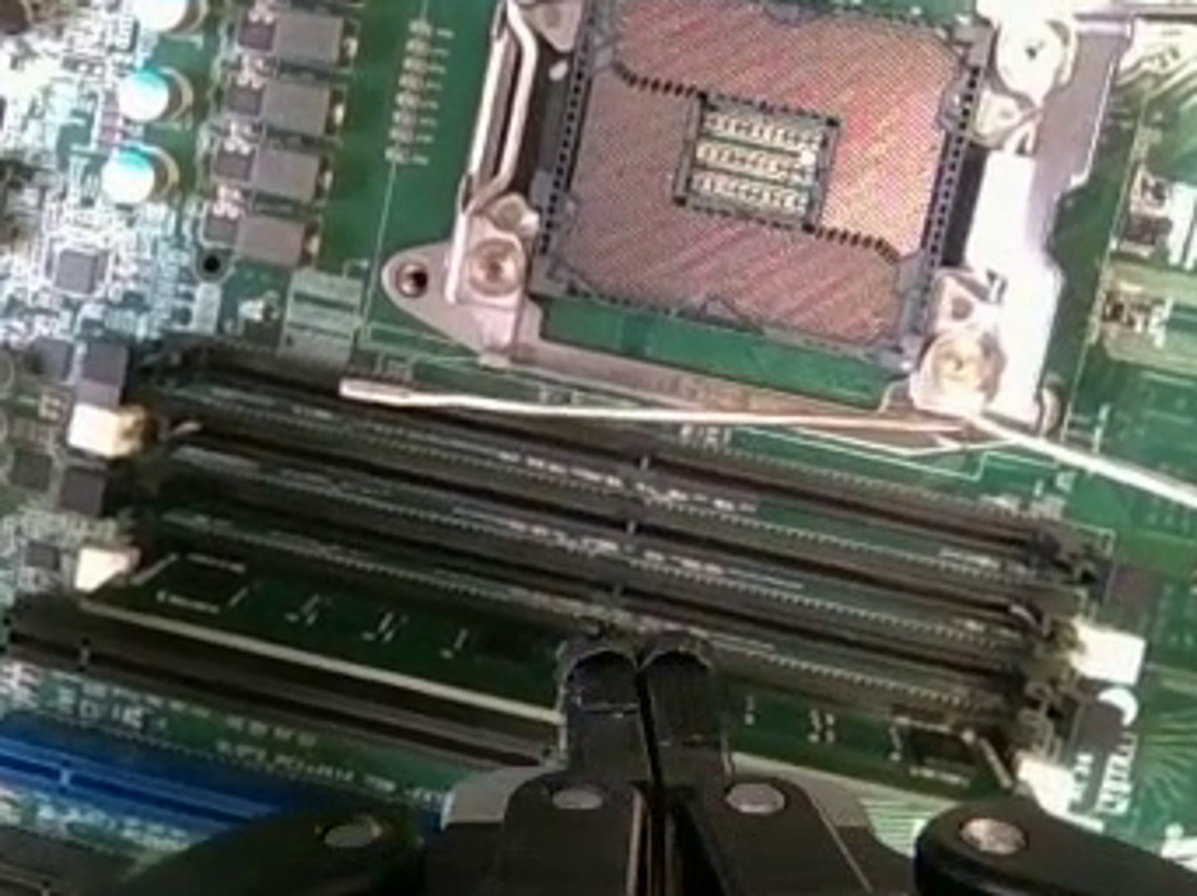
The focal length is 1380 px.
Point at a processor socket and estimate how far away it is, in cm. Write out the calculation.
Location: (764, 141)
Endpoints: (549, 119), (954, 200)
Size in pixels = sqrt((954 - 549)^2 + (200 - 119)^2) = 413 px
Actual size: about 6.1 cm
Distance from the camera = focal length * actual size / size in pixels = 1380 * 6.1 / 413 = 20.4 cm
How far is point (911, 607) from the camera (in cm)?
20.7
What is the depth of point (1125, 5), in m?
0.192
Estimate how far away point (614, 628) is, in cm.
21.3
